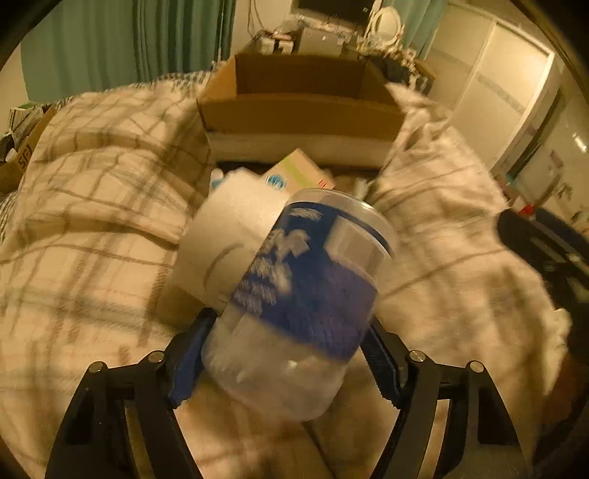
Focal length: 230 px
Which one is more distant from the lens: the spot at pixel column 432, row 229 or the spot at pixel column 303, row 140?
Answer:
the spot at pixel column 303, row 140
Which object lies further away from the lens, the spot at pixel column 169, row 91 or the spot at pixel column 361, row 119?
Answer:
the spot at pixel column 169, row 91
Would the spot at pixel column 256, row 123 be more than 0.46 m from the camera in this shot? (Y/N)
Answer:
N
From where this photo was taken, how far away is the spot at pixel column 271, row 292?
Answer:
0.078 m
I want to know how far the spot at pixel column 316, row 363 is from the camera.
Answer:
0.072 m
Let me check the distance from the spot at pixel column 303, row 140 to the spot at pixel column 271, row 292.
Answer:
0.192 m
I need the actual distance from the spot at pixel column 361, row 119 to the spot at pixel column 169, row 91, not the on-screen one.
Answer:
0.335 m
